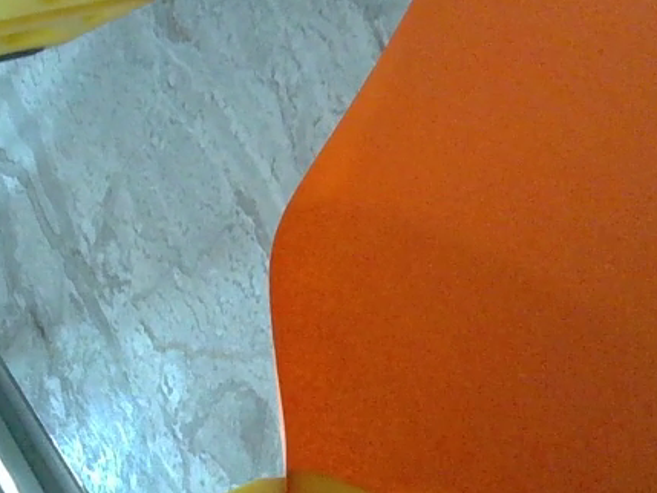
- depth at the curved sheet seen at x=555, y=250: 119 millimeters
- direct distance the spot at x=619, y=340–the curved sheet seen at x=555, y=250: 20 millimeters
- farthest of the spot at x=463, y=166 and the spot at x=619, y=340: the spot at x=463, y=166
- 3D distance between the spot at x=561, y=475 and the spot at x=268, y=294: 85 millimeters
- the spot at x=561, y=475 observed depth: 114 millimeters
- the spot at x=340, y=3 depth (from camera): 160 millimeters
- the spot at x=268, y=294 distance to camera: 166 millimeters
